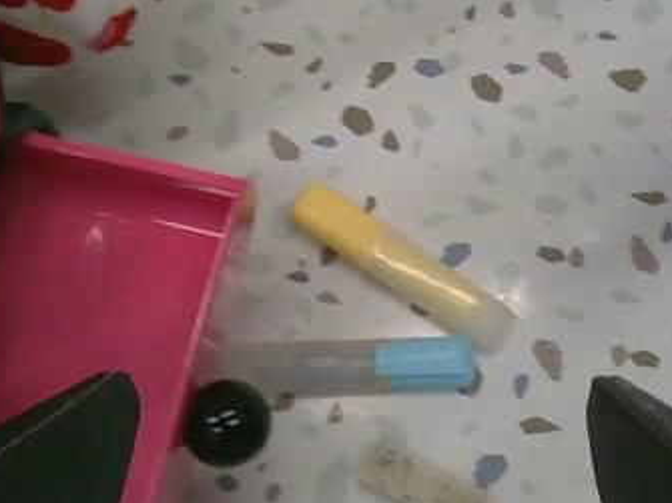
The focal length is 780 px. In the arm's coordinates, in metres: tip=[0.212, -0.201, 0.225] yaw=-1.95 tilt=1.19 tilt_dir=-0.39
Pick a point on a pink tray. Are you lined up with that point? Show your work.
Pink tray: pixel (103, 253)
Spot straight below the gripper: (362, 479)
Offset right in the picture: about -0.099 m
Offset up in the picture: about 0.077 m
Picture right, in the arm's axes = (cos(yaw), sin(yaw)) = (cos(-1.95), sin(-1.95)) = (-0.370, -0.929)
Picture up, in the arm's axes = (-sin(yaw), cos(yaw)) = (0.929, -0.370)
Move = offset right * picture right + offset up * picture up = -0.099 * (-0.370, -0.929) + 0.077 * (0.929, -0.370) = (0.108, 0.063) m
Target = tip + move = (0.212, -0.201) + (0.108, 0.063) = (0.320, -0.138) m
Length of the move = sqrt(0.108^2 + 0.063^2) = 0.125 m
Lined up (within 0.02 m)? 0.125 >= 0.02, so no
